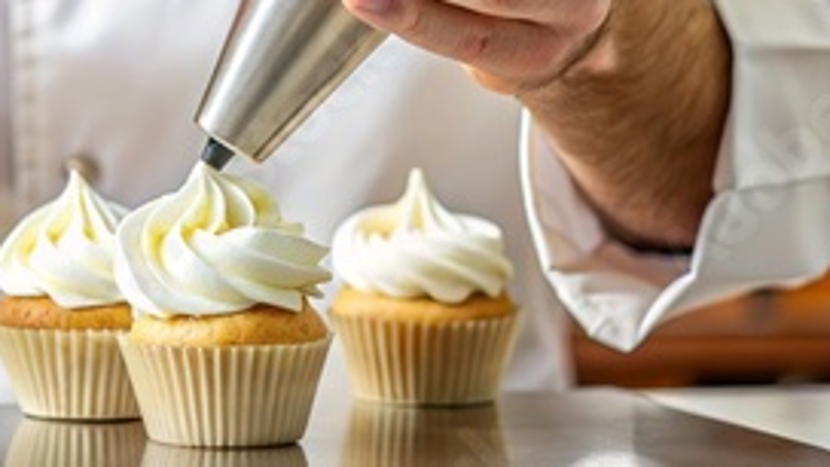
[request] Looking at the cupcake seen at 221,315, how wide is it? In millimetres, please. Just the number.
[reply] 62
[request] wondering how long the white frosting swirl seen at 215,251 is
In millimetres, please. Just the number.
[reply] 63
[request] Compute the depth of the cupcake seen at 221,315 in camera coordinates. In millimetres, please. Just the number.
[reply] 1085
